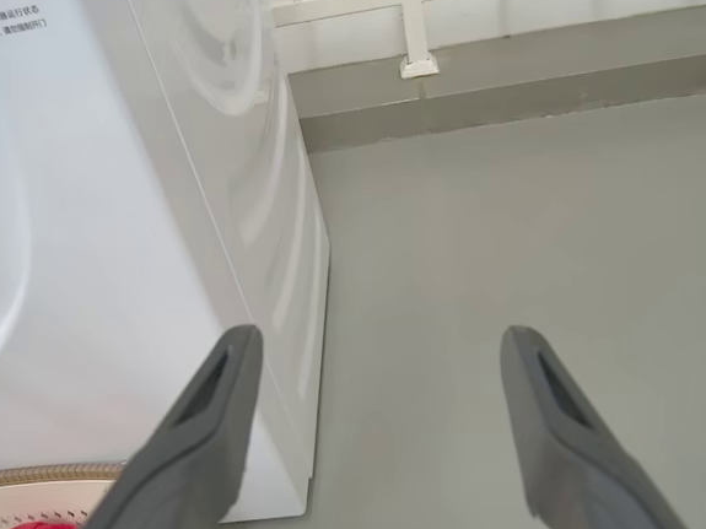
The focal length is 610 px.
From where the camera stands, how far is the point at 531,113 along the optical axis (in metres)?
1.00

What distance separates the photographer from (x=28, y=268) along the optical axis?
353 millimetres

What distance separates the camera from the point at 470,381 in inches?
24.49

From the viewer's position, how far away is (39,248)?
343mm

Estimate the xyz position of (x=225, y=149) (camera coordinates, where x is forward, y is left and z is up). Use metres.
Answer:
(0.424, 0.091, 0.081)

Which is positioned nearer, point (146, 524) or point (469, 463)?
point (146, 524)

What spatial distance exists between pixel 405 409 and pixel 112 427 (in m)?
0.28

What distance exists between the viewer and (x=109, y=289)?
1.184ft

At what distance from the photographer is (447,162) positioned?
0.95 m

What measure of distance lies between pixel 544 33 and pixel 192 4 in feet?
2.96

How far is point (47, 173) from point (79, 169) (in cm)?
1.8

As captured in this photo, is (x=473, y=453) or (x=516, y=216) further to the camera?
(x=516, y=216)

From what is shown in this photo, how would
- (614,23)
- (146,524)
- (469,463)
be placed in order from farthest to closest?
(614,23) → (469,463) → (146,524)

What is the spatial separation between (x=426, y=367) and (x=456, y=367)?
3.1 cm

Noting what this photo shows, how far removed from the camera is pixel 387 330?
2.298ft

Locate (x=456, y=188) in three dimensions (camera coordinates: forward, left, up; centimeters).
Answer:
(88.9, -15.0, 11.2)

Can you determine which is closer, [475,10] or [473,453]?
[473,453]

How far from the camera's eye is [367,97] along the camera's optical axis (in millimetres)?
1029

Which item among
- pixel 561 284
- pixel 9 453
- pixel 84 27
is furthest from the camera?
pixel 561 284

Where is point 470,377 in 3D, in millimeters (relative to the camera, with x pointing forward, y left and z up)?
(624, -120, -117)

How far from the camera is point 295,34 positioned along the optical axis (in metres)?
1.09

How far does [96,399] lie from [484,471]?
0.33 m

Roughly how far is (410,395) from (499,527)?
158 mm
